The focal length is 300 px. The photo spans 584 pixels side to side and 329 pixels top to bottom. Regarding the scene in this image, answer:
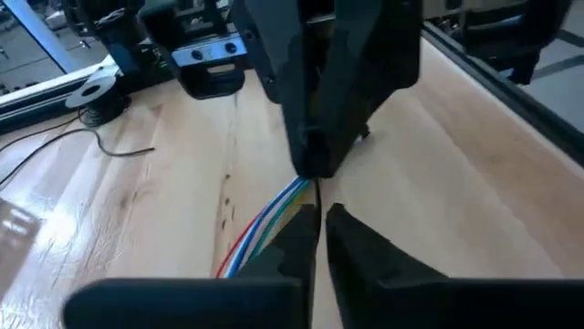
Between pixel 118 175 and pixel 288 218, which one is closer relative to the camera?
pixel 288 218

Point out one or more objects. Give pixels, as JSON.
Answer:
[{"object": "cables", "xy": [265, 229]}, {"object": "thin dark strip", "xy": [318, 194]}]

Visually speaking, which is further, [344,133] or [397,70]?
[397,70]

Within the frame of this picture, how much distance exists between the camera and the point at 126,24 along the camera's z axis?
0.367 m

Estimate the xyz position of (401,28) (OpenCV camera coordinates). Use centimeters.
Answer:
(3.9, -5.0, 10.7)

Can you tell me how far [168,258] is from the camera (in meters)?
0.203

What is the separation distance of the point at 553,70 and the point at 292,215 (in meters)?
1.756

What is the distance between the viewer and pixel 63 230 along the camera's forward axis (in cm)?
25.3

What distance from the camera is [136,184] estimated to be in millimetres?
271

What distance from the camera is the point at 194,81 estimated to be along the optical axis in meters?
0.175

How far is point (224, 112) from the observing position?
0.316 m

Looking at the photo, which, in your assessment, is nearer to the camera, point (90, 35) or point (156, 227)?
point (156, 227)

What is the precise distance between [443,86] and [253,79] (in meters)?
0.207

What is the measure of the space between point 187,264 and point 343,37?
0.170m

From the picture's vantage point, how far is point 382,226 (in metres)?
0.177

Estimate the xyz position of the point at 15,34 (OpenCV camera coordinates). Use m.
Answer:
(-3.068, -1.459, 3.241)

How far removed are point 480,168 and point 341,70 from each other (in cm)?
14.4

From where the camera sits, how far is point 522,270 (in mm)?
141
